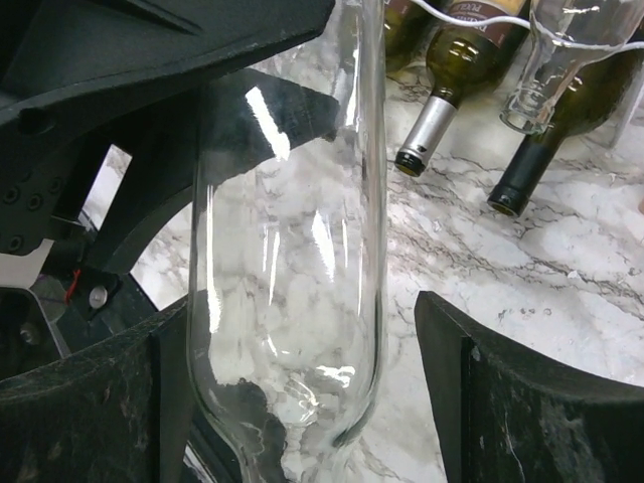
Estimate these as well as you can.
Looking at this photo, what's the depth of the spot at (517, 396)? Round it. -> It's 3 inches away.
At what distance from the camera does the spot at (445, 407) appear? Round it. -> 4 inches.
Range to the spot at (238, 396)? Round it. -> It's about 5 inches away.
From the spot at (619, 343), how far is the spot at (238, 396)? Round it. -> About 13 inches apart.
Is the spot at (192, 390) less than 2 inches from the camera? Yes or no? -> No.
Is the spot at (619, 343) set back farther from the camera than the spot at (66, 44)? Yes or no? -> Yes.
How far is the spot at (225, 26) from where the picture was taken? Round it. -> 4 inches, roughly.
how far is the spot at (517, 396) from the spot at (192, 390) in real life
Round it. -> About 3 inches apart.
